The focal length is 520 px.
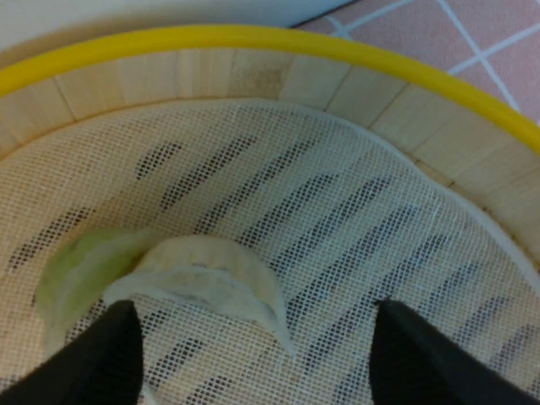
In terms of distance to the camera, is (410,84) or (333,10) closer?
(410,84)

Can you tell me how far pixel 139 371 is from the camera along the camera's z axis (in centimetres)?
11.3

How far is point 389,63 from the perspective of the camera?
0.153 m

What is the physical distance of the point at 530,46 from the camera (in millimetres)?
247

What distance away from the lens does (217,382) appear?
0.481 feet

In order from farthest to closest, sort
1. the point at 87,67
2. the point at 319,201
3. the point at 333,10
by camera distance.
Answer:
1. the point at 333,10
2. the point at 319,201
3. the point at 87,67

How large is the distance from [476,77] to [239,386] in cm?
17.1

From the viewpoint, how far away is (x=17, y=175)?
147 millimetres

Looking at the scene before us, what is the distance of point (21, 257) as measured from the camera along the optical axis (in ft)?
0.467

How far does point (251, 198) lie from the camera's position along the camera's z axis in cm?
16.8

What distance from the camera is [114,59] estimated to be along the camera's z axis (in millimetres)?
140

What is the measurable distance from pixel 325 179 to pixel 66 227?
0.083m

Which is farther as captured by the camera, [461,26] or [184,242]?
[461,26]

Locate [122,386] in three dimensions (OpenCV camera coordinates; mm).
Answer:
(-29, 36, 100)

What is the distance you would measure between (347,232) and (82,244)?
3.26 inches

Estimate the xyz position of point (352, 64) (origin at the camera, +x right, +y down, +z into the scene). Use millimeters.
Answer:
(24, -40, 154)

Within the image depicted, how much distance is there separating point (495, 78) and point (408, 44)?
0.137 feet

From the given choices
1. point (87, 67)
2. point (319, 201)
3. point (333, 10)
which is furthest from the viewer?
point (333, 10)

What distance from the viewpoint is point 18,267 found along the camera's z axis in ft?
0.464

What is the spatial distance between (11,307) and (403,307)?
0.337 feet

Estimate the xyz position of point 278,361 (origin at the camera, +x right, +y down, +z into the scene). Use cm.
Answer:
(0.3, 4.6, 15.2)

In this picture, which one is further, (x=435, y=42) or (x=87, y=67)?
(x=435, y=42)

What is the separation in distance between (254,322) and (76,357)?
7.3cm
